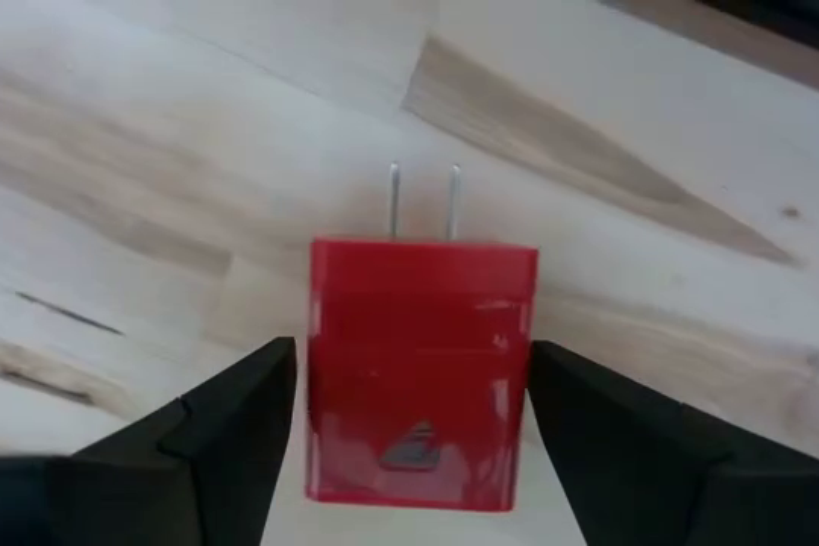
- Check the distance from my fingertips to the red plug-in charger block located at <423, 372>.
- My estimate: 0.011 metres.
